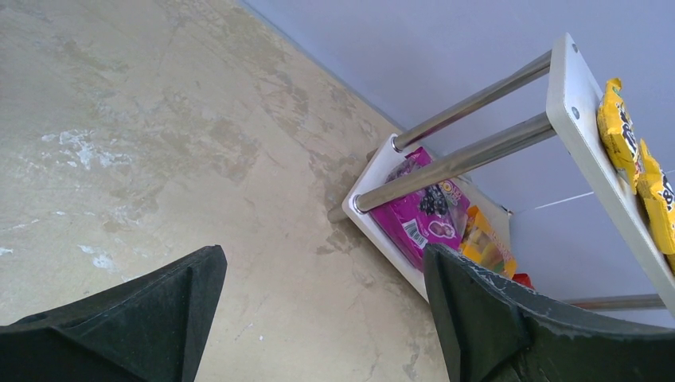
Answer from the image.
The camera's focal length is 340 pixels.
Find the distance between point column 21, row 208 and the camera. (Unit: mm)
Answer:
About 311 millimetres.
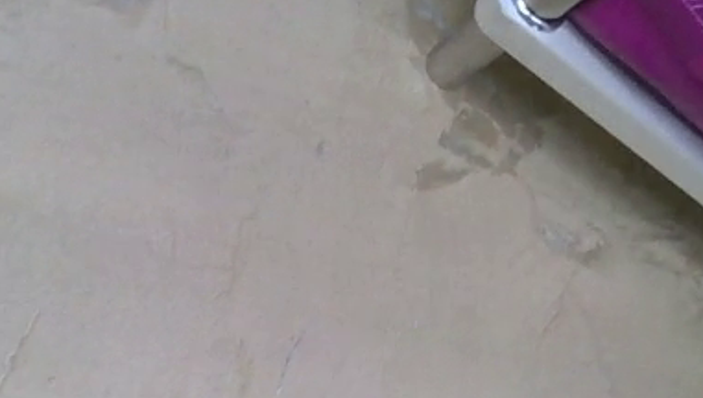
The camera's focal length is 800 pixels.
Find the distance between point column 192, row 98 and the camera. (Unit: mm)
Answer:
About 341 millimetres.
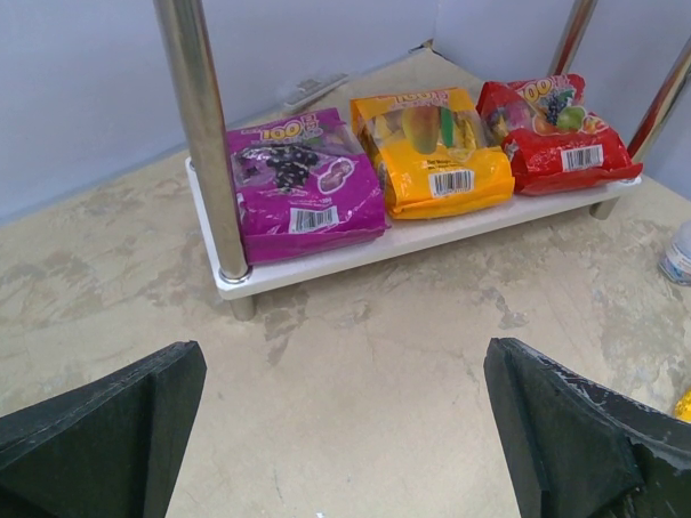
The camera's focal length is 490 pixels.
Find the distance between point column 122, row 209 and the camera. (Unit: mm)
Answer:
About 592 millimetres.
